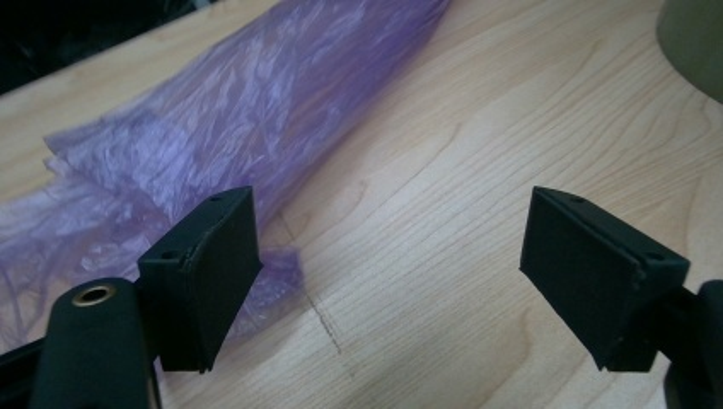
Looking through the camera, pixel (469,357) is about 14.2 centimeters away.
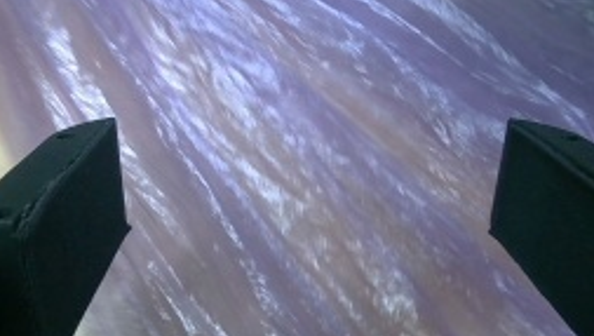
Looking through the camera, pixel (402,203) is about 13.1 centimeters away.
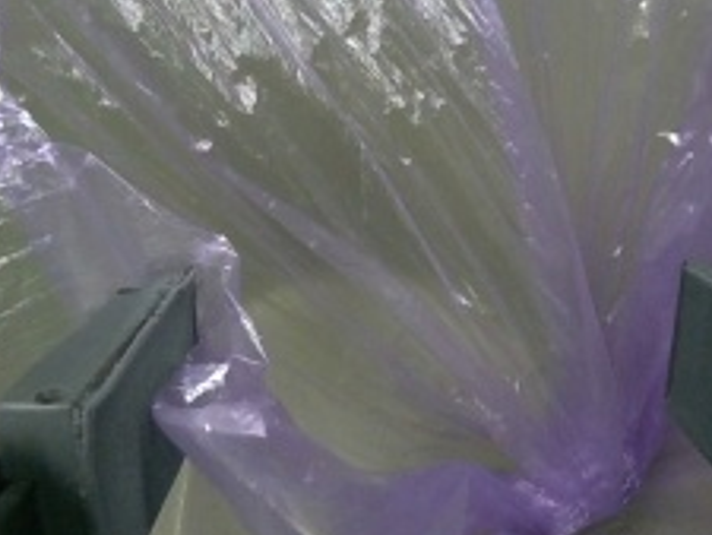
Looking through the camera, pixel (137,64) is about 14.2 centimeters away.
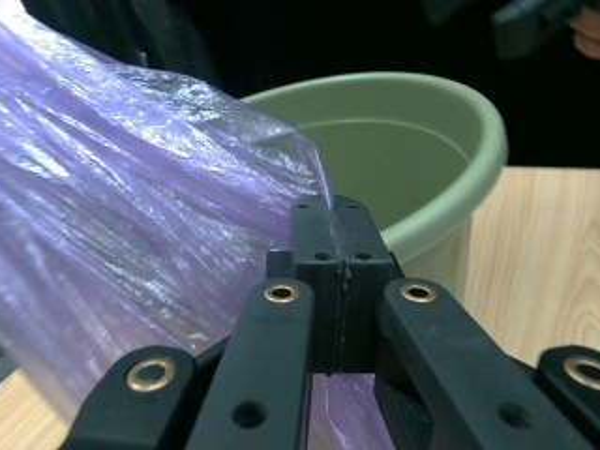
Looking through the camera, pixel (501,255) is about 38.4 centimeters away.
